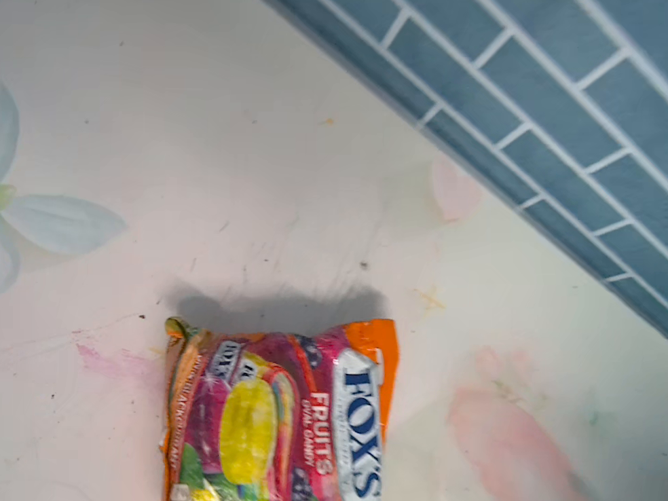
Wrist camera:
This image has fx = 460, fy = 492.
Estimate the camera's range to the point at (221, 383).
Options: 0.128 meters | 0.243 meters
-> 0.243 meters
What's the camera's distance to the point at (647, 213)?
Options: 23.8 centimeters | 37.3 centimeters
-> 37.3 centimeters
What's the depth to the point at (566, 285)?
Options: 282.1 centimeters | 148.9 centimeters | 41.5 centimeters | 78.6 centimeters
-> 41.5 centimeters
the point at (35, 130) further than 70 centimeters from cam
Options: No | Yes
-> No
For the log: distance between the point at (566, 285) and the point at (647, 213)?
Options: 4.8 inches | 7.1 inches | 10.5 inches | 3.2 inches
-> 3.2 inches
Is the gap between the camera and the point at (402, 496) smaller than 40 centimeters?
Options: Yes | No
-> Yes
